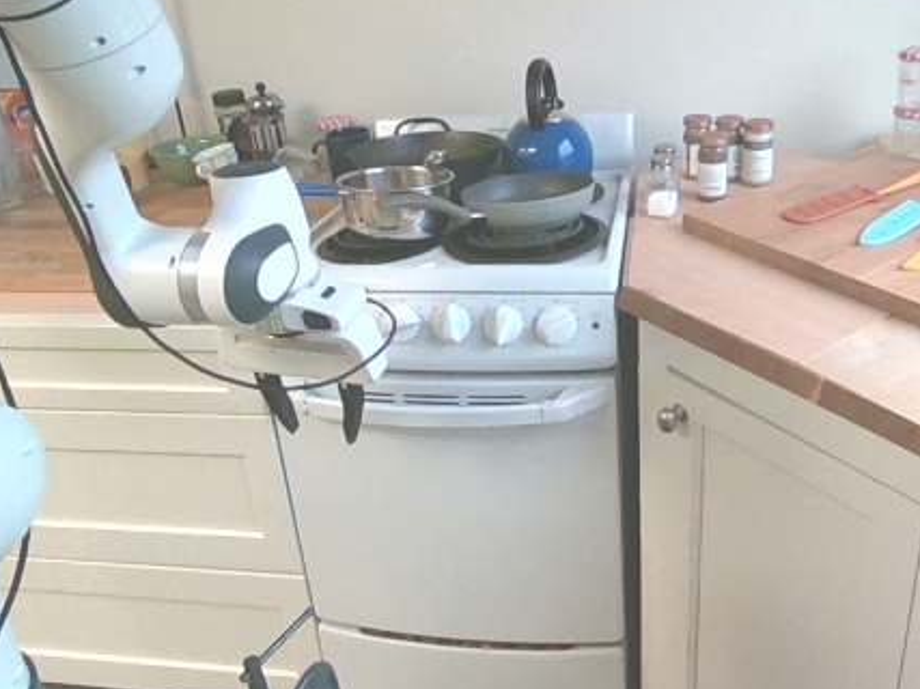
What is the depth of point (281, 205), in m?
0.844
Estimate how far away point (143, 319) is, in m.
0.815
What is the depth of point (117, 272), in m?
0.792
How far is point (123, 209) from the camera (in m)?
0.788
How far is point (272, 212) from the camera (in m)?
0.833
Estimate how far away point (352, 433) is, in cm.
99.4
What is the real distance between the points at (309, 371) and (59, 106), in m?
0.417
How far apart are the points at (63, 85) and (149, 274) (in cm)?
22.3
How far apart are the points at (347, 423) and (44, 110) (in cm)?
48.6
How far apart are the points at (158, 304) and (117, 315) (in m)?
0.055
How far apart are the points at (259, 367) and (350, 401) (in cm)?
11.4
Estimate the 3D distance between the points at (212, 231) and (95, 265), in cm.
11.2
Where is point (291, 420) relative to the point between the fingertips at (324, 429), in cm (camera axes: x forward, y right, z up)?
0.3, -4.0, 1.0
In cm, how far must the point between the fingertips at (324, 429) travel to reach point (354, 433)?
5.3
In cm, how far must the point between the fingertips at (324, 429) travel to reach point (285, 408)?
5.3
